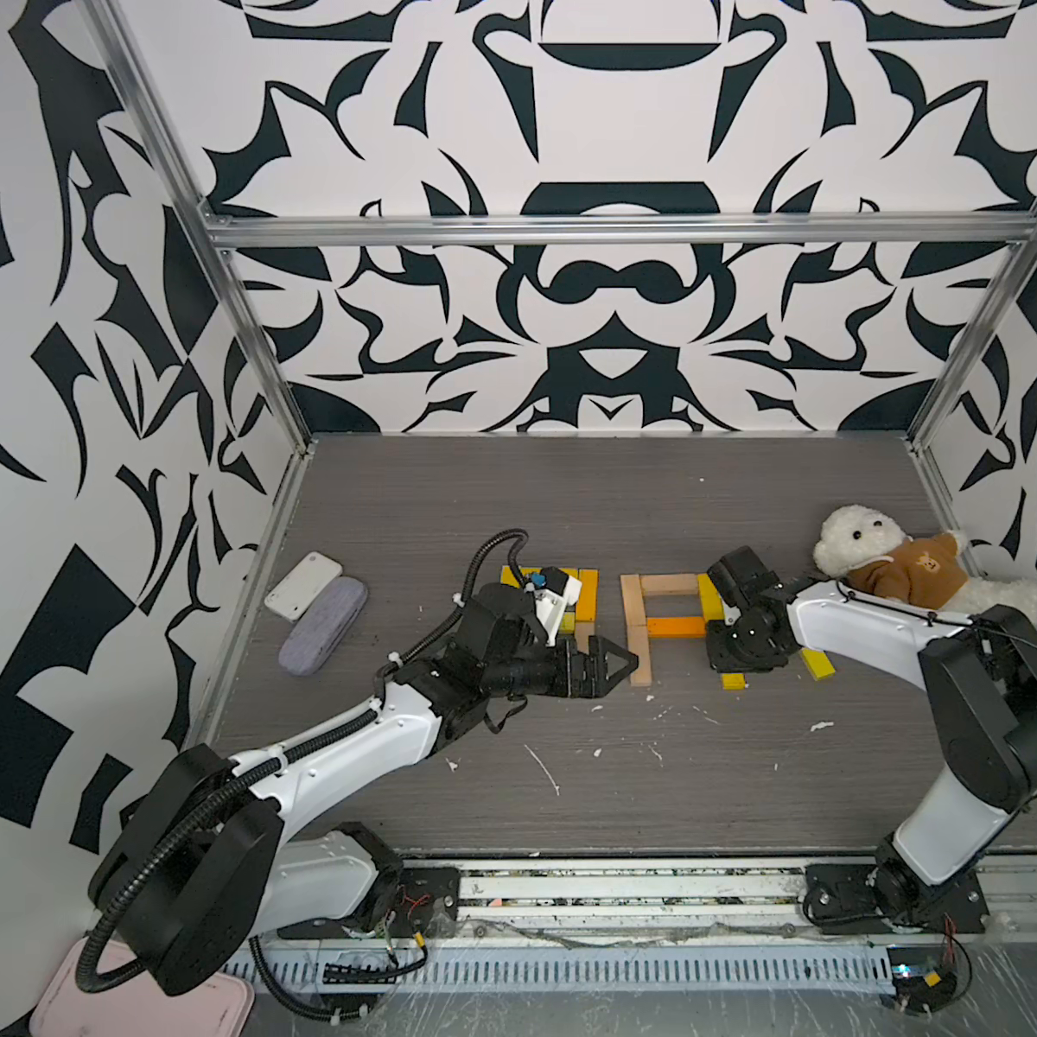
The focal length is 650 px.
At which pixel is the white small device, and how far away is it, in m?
(295, 595), 0.986 m
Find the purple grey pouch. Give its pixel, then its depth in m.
(312, 639), 0.934 m
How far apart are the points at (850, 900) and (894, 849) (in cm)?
13.8
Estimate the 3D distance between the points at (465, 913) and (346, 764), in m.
0.366
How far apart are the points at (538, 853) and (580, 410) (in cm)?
74.2
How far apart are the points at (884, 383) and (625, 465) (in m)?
0.495
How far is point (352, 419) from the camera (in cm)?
124.0
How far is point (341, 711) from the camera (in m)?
0.549
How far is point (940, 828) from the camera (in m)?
0.592
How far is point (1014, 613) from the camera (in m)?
0.519
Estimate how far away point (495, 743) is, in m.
0.876
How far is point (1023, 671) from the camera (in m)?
0.499
